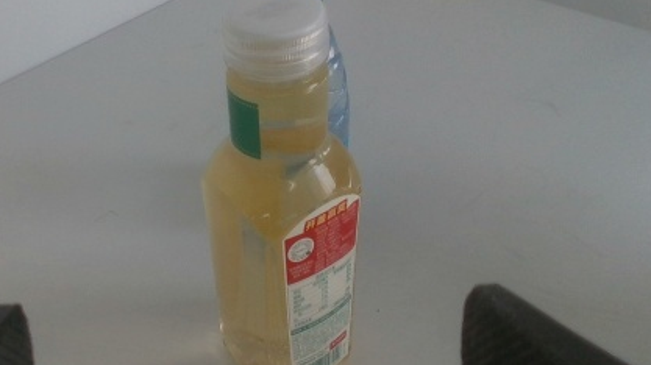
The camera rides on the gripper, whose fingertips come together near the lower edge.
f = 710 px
### Sideways move to line up with the bottle located at (281, 178), please.
right 16 mm

### What's the range from the camera to the bottle located at (281, 178)?
276 mm

